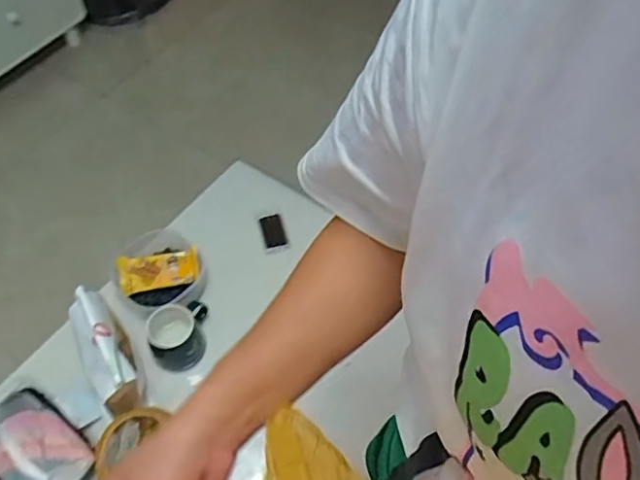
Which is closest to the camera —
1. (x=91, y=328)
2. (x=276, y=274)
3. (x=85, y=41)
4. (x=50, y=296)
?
(x=91, y=328)

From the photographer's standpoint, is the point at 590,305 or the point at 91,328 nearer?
the point at 590,305

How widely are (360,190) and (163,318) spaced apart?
0.651 metres

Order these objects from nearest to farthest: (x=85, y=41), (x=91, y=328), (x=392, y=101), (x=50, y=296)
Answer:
(x=392, y=101) < (x=91, y=328) < (x=50, y=296) < (x=85, y=41)

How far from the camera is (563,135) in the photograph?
8.90 inches

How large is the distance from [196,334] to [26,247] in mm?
748

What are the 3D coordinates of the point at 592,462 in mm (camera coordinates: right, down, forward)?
(110, 89, 239)

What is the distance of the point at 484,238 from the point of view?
26.5cm

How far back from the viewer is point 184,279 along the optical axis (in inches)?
39.99

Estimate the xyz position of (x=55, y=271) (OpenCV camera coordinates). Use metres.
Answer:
(-0.689, 0.082, 1.491)

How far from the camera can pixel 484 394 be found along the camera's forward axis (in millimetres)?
279

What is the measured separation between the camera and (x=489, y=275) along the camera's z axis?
10.39 inches

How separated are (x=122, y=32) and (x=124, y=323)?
1454 millimetres

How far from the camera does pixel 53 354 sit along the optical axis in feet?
3.202

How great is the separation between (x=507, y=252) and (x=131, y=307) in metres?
0.829

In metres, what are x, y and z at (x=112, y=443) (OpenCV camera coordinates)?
(-0.294, 0.287, 0.811)

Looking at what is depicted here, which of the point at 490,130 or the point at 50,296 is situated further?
the point at 50,296

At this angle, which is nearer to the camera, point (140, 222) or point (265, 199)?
point (265, 199)

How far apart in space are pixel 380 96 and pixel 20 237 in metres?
1.376

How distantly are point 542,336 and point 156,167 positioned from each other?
60.35 inches

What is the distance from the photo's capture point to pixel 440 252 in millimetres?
293

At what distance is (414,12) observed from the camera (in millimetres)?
273

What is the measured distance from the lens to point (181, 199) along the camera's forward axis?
5.670 feet
